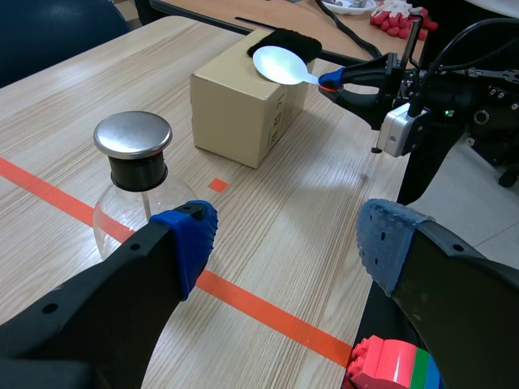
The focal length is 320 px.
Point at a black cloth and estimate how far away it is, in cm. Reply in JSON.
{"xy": [285, 39], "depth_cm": 42.2}
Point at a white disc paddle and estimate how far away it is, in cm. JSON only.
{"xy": [276, 64], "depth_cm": 38.4}
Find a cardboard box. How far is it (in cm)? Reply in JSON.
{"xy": [236, 106], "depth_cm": 37.0}
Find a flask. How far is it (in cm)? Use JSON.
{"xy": [134, 173], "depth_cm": 21.7}
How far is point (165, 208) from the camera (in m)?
0.250
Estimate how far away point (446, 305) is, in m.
0.088
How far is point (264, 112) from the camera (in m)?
0.359
